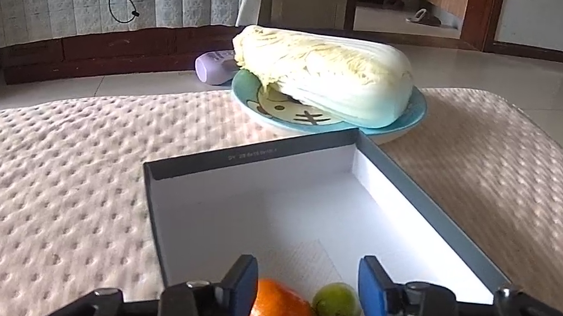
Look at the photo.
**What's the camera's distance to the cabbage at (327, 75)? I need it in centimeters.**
About 39.2 cm.

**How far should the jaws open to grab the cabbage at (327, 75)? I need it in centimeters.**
About 7.5 cm.

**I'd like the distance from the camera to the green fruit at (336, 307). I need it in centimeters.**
About 21.4 cm.

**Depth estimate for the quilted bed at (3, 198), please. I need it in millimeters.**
About 285 mm.

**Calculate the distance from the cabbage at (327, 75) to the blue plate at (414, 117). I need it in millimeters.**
About 96 mm.

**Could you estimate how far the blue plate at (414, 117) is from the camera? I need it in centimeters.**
About 40.6 cm.

